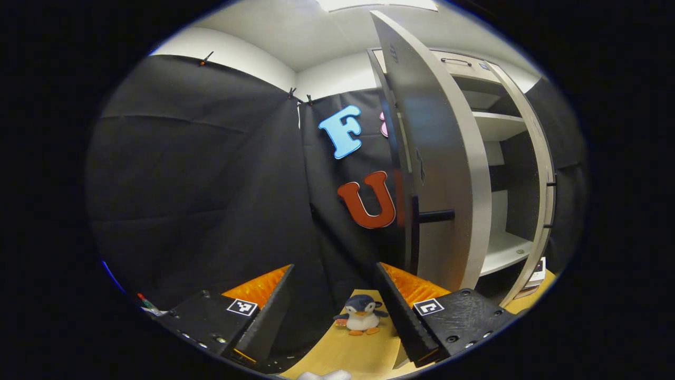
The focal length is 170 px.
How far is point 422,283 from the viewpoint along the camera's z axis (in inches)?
3.73

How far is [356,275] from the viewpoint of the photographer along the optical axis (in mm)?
1013

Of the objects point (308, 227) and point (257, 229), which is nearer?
point (257, 229)

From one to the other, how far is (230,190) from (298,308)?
809 mm

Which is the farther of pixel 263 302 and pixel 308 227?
pixel 308 227

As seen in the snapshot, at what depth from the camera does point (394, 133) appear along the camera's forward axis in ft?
1.10

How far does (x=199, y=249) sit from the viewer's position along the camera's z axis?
0.44m

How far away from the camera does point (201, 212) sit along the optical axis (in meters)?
0.47

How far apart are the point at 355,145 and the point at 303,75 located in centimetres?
149.6

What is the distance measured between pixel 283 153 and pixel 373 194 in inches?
22.53

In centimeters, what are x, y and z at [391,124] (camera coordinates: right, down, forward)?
(12.6, -17.5, 34.4)

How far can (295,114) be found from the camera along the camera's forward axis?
993 millimetres

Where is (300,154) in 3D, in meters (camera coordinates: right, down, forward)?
(-0.227, -0.266, 1.015)

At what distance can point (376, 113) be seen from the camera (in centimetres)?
92.1

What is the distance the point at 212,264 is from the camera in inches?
18.60

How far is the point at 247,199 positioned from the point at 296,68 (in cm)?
199.2

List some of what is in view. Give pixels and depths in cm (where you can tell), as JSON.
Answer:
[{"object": "penguin toy", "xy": [362, 315], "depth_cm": 45.1}, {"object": "wooden table", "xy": [358, 351]}]

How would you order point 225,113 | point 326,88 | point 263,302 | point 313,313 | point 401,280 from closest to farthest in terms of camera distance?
point 263,302 → point 401,280 → point 225,113 → point 313,313 → point 326,88
